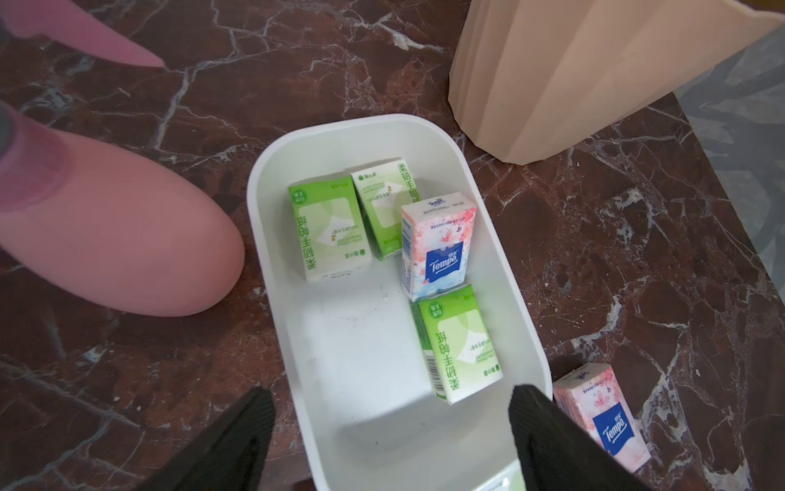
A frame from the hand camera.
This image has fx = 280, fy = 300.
If the next step is backing off from the pink spray bottle near (107, 224), which way, right or left in the camera image, should the gripper head?

right

If the pink spray bottle near (107, 224) and the pink packet near (587, 393) swapped places, would the pink spray bottle near (107, 224) look smaller to the camera afterward?

yes

A robot ignoring depth compares the image sizes of the pink spray bottle near (107, 224) and the pink packet near (587, 393). Would it underestimate or overestimate the true size of the pink spray bottle near (107, 224) relative to the pink packet near (587, 393)?

overestimate

Were the pink spray bottle near (107, 224) moved across to the gripper's other side, would it appear right of the gripper in the image?

yes

If the green packet near (459, 353) were packed so it is in the same image column as the pink packet near (587, 393), would that mean pushing it right?

yes

